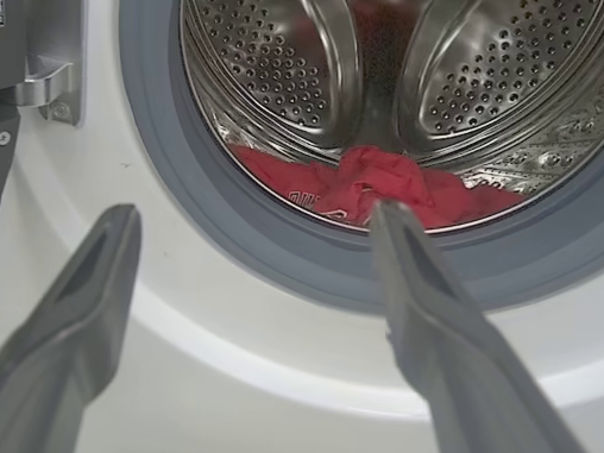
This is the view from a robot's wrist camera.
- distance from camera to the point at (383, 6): 67.3 cm
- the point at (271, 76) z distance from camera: 73.7 cm
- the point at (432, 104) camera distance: 74.2 cm
